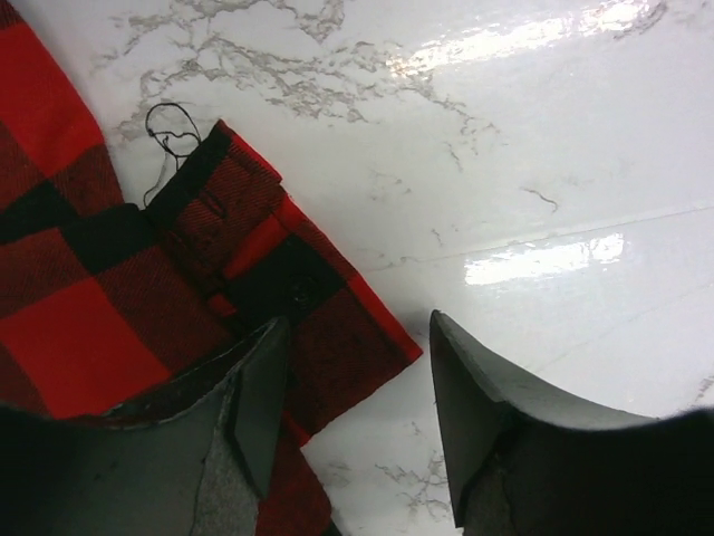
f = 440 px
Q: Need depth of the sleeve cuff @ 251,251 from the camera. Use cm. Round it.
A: 15 cm
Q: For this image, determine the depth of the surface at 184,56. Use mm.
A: 135 mm
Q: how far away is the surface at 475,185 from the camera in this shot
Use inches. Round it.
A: 6 in
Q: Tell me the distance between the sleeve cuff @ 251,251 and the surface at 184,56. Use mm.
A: 64 mm
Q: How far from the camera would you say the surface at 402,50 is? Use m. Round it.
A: 0.13 m
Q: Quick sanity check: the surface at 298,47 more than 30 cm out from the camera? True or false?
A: False
